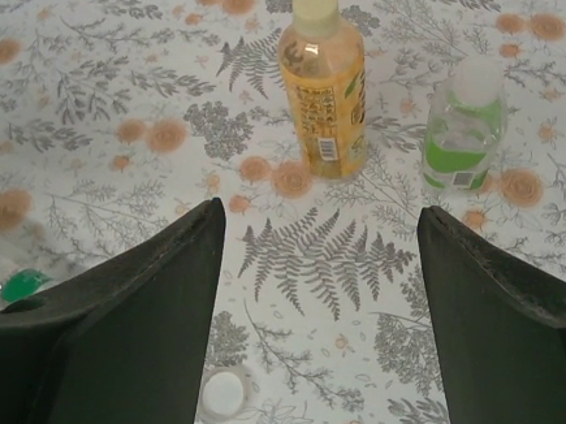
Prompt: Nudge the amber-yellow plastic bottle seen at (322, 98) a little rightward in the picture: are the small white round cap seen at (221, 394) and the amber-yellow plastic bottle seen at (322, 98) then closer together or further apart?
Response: further apart

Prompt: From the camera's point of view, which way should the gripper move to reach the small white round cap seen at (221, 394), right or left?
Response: left

